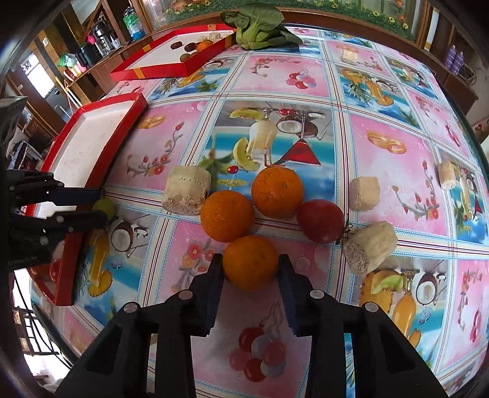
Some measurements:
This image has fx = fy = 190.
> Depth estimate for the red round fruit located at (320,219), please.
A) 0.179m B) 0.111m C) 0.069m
B
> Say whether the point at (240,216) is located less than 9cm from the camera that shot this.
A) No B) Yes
A
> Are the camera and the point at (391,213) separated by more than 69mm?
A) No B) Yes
B
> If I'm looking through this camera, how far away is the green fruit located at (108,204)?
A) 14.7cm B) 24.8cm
A
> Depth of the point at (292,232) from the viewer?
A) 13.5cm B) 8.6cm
A
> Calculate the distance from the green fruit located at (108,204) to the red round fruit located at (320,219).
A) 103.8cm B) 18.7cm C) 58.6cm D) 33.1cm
B
